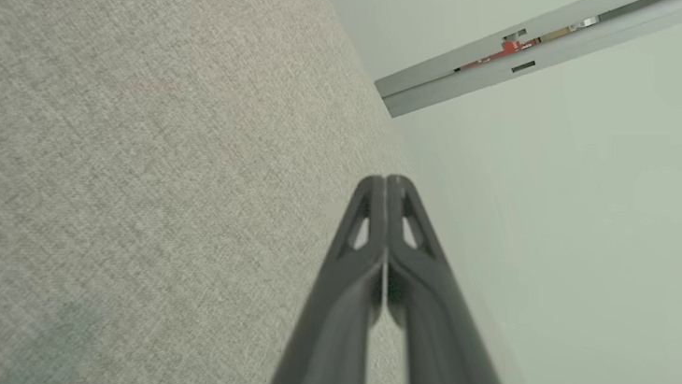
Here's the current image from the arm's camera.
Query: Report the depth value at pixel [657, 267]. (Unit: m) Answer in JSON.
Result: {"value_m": 0.81}
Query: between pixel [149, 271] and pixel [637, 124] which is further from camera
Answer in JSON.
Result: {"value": "pixel [637, 124]"}
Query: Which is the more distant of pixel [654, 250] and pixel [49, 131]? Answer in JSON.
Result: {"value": "pixel [654, 250]"}
